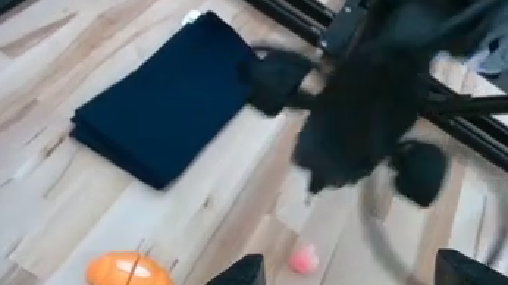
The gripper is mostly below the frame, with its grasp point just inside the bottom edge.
### 70 cm forward along the gripper axis — would that still leave it short of the navy cloth at (150,121)?
No.

### Is the navy cloth at (150,121) leftward or rightward of the gripper?
Left.

